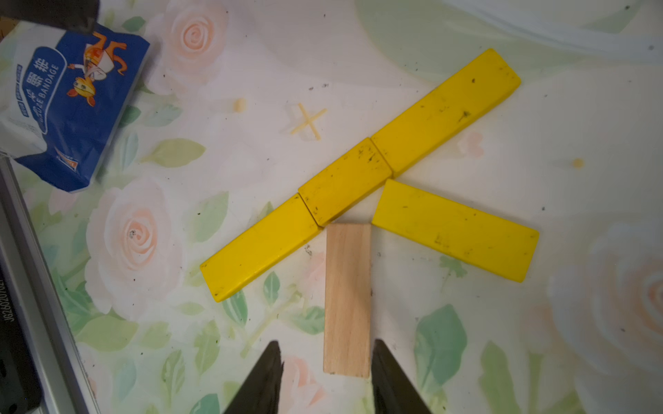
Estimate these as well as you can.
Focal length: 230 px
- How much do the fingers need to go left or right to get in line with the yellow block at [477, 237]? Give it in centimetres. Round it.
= right 9
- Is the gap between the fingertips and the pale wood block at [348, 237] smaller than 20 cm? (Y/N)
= Y.
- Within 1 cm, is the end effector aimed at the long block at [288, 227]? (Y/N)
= N.
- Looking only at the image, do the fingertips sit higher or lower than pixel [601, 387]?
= Higher.
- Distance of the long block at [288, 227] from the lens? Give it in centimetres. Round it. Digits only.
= 16
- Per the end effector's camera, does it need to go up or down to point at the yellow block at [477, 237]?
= up
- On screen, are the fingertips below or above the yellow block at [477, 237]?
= Below.
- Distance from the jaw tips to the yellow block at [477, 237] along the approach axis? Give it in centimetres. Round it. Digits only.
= 6
